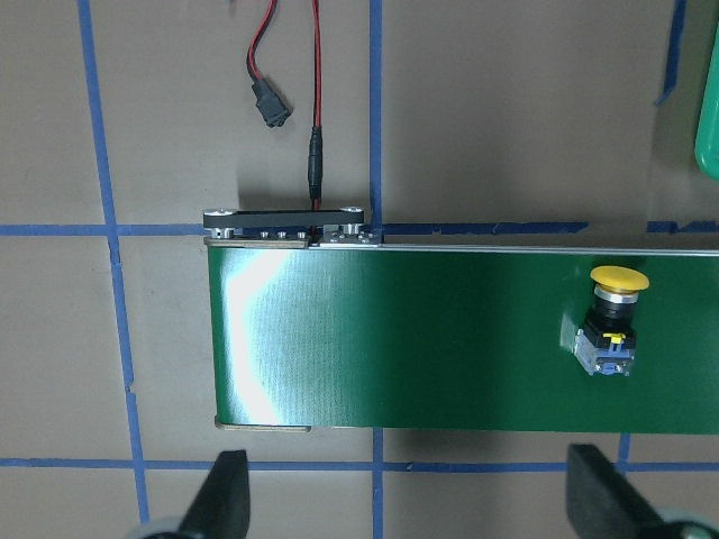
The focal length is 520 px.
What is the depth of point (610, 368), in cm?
38.4
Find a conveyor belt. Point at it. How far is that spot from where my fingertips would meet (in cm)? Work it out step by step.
Where the fingertips would meet: pixel (403, 458), depth ≈ 16.0 cm
Conveyor belt: pixel (449, 359), depth ≈ 41.3 cm
Forward = object depth - fingertip depth = 41.3 - 16.0 = 25.3 cm
Right of the fingertips ≈ 5.7 cm
Down from the fingertips ≈ 1.3 cm
Total distance = √(forward² + right² + down²) = √(25.3² + 5.7² + 1.3²) = 26.0 cm
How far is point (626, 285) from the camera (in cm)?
37.3
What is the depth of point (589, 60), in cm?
42.8
